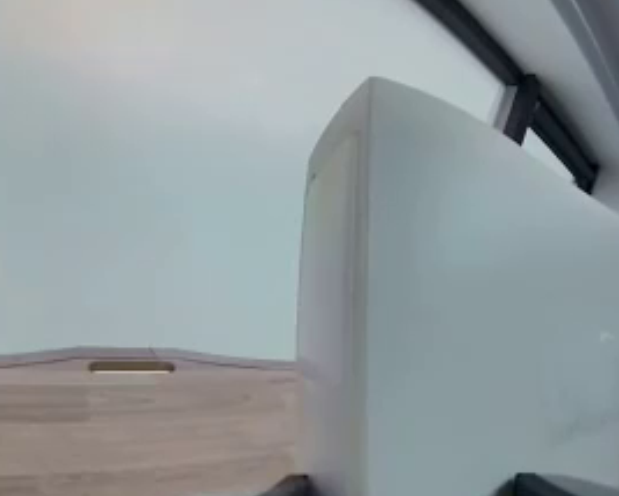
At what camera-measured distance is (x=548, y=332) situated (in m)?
0.091

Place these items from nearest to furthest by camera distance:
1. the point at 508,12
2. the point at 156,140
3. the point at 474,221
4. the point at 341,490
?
the point at 341,490
the point at 474,221
the point at 156,140
the point at 508,12

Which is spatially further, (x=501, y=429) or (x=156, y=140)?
(x=156, y=140)

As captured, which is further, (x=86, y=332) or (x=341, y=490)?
(x=86, y=332)

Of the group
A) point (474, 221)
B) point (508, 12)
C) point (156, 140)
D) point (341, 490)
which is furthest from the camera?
point (508, 12)

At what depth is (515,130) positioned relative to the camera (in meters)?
1.208

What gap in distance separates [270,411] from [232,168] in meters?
0.613

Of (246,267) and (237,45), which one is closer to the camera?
(237,45)

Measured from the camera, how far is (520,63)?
1129 millimetres

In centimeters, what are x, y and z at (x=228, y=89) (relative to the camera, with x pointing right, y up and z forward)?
(-20.2, 37.5, 84.3)

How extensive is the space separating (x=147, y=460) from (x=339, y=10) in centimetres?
106.1

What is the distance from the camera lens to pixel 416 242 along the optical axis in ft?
0.276

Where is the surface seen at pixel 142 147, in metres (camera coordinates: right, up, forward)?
(-0.375, 0.226, 0.794)

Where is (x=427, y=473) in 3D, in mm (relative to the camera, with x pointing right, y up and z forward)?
(26, -55, 71)

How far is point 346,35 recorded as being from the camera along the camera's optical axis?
931 millimetres

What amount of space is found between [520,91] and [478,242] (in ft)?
4.890

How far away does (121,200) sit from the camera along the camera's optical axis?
2.622ft

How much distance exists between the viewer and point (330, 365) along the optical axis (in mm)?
82

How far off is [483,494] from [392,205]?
0.084 m

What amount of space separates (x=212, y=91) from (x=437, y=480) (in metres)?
0.907

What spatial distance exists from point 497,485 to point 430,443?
0.099 ft

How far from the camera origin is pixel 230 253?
0.943 meters

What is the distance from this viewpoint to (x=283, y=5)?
0.840 meters
